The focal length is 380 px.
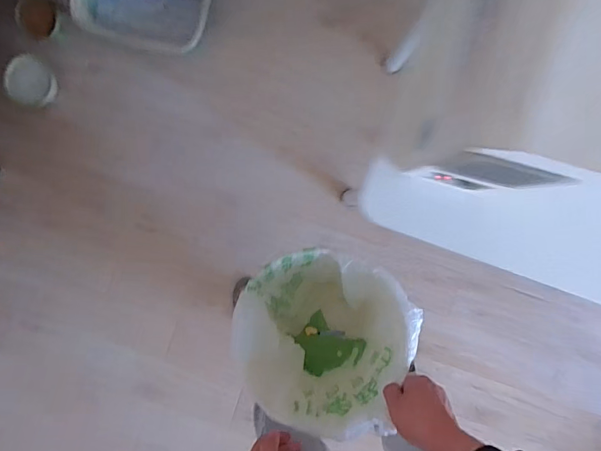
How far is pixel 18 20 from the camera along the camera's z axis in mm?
1066

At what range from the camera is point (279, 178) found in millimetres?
1286

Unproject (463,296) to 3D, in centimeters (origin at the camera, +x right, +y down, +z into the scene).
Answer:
(53.2, 23.4, 130.6)

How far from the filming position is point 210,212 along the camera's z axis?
125.6 centimetres

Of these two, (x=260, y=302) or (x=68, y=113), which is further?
(x=68, y=113)

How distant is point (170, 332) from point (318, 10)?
44.83 inches

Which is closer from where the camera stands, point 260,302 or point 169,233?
point 260,302

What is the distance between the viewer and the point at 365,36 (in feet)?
4.019

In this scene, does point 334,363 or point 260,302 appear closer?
point 260,302

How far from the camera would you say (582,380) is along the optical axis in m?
1.410

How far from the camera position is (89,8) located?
3.712 feet

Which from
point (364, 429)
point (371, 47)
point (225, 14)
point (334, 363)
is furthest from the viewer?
point (371, 47)

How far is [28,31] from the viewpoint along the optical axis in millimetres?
1074

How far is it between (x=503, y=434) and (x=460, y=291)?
1.527 feet

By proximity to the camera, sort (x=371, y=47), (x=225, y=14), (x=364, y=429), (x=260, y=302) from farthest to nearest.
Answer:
1. (x=371, y=47)
2. (x=225, y=14)
3. (x=260, y=302)
4. (x=364, y=429)

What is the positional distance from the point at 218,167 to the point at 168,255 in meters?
0.346

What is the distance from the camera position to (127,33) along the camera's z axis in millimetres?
1112

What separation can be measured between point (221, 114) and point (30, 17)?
1.980ft

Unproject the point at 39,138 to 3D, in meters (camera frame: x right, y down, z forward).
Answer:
(-0.905, -0.302, 1.272)

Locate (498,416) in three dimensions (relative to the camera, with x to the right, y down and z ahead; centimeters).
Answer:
(62.9, 61.3, 127.6)

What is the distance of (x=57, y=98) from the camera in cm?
116.4

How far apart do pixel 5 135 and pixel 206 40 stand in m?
0.745

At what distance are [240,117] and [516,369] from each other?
1.229m
